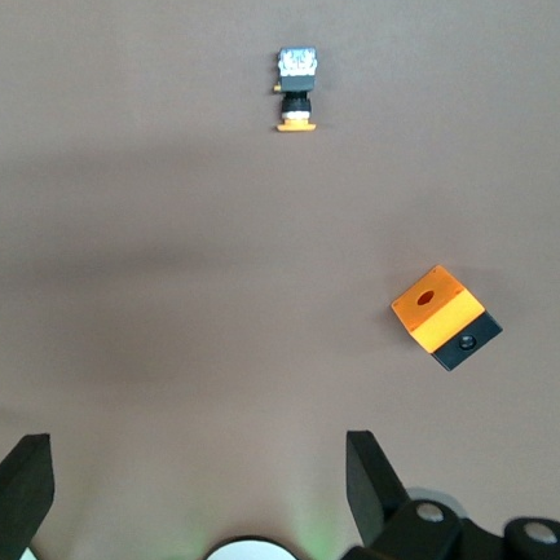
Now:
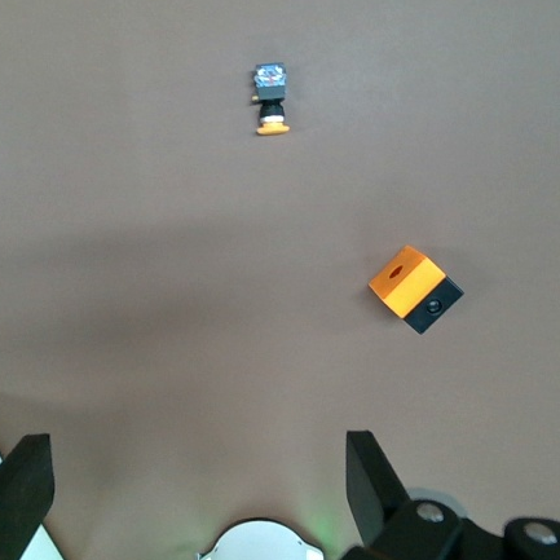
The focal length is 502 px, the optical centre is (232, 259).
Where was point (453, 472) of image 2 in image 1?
[461, 499]
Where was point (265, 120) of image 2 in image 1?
[288, 116]
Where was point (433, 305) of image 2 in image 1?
[467, 341]
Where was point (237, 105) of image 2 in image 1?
[254, 93]
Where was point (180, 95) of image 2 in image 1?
[186, 77]
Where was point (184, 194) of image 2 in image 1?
[186, 195]
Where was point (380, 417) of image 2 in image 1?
[390, 442]
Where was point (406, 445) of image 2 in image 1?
[414, 471]
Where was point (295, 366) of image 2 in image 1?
[302, 387]
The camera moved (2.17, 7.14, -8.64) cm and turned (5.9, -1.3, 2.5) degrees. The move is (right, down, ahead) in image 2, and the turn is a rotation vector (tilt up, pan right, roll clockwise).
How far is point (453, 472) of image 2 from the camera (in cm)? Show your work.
In image 1: (461, 499)
Lens distortion: small
With the camera's turn undone = (461, 499) rotated by (-5.9, 1.3, -2.5) degrees = (501, 558)
Parallax in y = 558 − 472 = 86 px
Pixels from centre = 558 − 259 = 299 px
Depth = (focal length × move down − pixels from centre × move ahead) ÷ parallax = (502 × 7.14 − 299 × (-8.64)) ÷ 86 = (3584.28 − (-2583.36)) ÷ 86 = 6167.64 ÷ 86 = 71.7 cm
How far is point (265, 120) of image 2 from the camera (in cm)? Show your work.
In image 1: (288, 116)
Lens distortion: small
With the camera's turn undone = (288, 116) rotated by (-5.9, 1.3, -2.5) degrees = (293, 168)
Parallax in y = 168 − 120 = 48 px
Pixels from centre = 168 − 259 = -91 px
Depth = (focal length × move down − pixels from centre × move ahead) ÷ parallax = (502 × 7.14 − (-91) × (-8.64)) ÷ 48 = (3584.28 − 786.24) ÷ 48 = 2798.04 ÷ 48 = 58.3 cm
